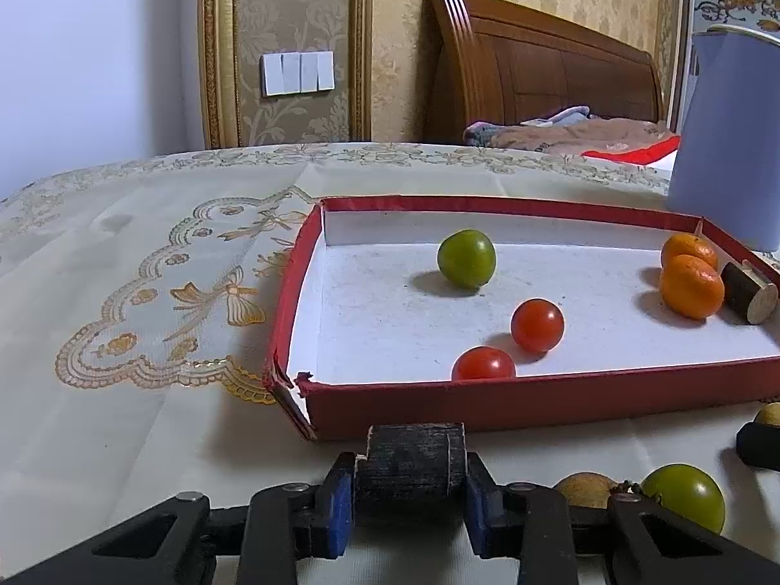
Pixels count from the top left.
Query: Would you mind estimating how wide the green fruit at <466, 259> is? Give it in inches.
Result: I'd put it at 1.4 in.
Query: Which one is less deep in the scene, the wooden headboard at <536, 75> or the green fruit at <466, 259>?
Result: The green fruit, I think.
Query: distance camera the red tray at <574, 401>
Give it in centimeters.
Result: It's about 17.9 cm away.
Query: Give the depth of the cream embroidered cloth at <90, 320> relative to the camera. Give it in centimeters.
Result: Looks like 24.7 cm.
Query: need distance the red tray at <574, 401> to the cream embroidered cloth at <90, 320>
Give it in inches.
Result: Estimated: 10.5 in.
